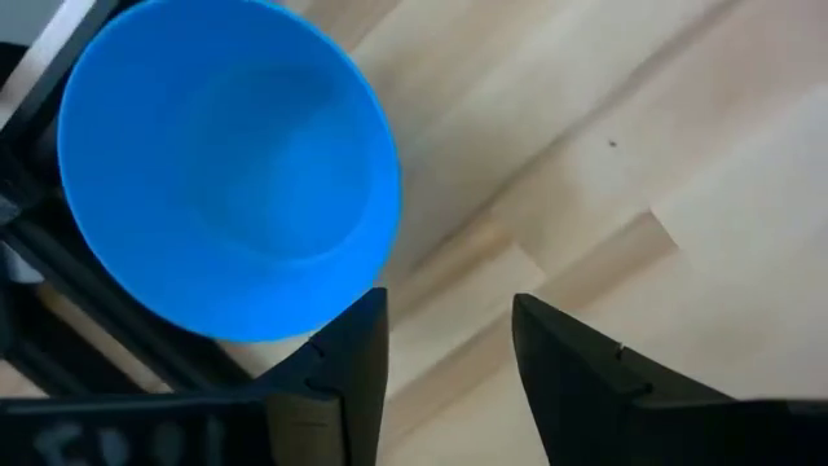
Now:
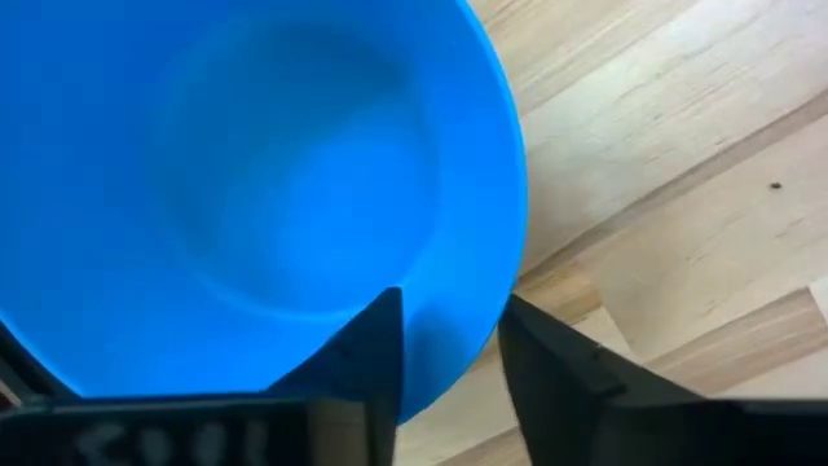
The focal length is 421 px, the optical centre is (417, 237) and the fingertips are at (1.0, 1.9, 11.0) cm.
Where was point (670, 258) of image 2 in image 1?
[555, 200]
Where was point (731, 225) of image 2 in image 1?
[590, 174]
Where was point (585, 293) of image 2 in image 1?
[502, 232]
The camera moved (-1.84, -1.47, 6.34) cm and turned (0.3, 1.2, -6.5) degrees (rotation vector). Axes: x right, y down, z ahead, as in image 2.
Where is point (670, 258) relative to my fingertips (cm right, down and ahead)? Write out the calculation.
Same point in image 1: (555, 200)
Lens distortion: small
Corrected for the turn = (555, 200) rotated by (-0.3, -1.2, 6.5) degrees = (548, 218)
Parallax in x = 548 - 670 = -122 px
Pixels from centre = 548 - 417 = 131 px
Depth = (focal length · move right - pixels from centre · move ahead) / parallax = (421 · (-1.84) - 131 · 6.34) / (-122) = (-774.64 - 830.54) / (-122) = -1605.18 / (-122) = 13.2 cm
Right of the camera = (x - centre x) · depth / focal length = (670 - 417) · 13.2 / 421 = 7.9 cm
Down from the camera = (y - centre y) · depth / focal length = (258 - 237) · 13.2 / 421 = 0.7 cm
Offset = (right, down, depth) - fingertips = (7.9, 0.7, 13.2) - (1.0, 1.9, 11.0) = (6.9, -1.2, 2.2) cm
Would the fingertips close on that exact spot? no
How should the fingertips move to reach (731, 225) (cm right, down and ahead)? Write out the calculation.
Same point in image 1: (590, 174)
Lens distortion: small
Corrected for the turn = (590, 174) rotated by (-0.3, -1.2, 6.5) degrees = (586, 196)
Parallax in x = 586 - 731 = -145 px
Pixels from centre = 586 - 417 = 169 px
Depth = (focal length · move right - pixels from centre · move ahead) / parallax = (421 · (-1.84) - 169 · 6.34) / (-145) = (-774.64 - 1071.46) / (-145) = -1846.1 / (-145) = 12.7 cm
Right of the camera = (x - centre x) · depth / focal length = (731 - 417) · 12.7 / 421 = 9.5 cm
Down from the camera = (y - centre y) · depth / focal length = (225 - 237) · 12.7 / 421 = -0.4 cm
Offset = (right, down, depth) - fingertips = (9.5, -0.4, 12.7) - (1.0, 1.9, 11.0) = (8.5, -2.3, 1.7) cm
Would the fingertips close on that exact spot? no
